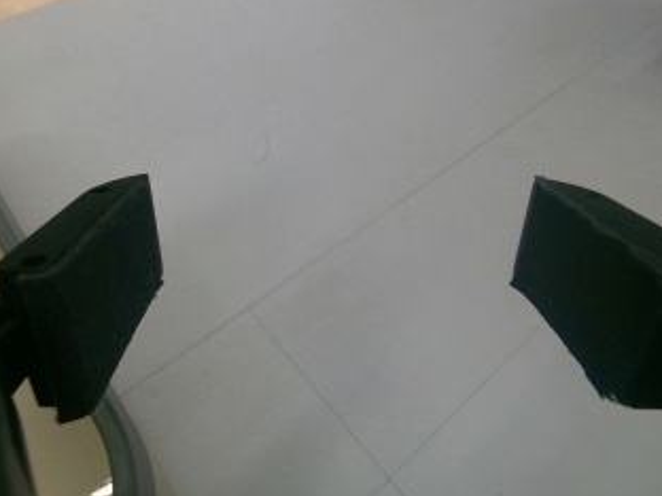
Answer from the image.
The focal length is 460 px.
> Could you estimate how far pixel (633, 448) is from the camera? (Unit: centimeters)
19.2 centimeters.
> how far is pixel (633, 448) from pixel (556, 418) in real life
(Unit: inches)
Looks like 1.2 inches.
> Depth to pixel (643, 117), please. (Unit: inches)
12.1 inches from the camera.
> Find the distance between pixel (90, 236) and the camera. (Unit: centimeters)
Its depth is about 7.5 centimeters.
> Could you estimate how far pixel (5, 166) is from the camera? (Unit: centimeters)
Depth: 24.3 centimeters.
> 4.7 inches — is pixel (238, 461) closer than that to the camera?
No.
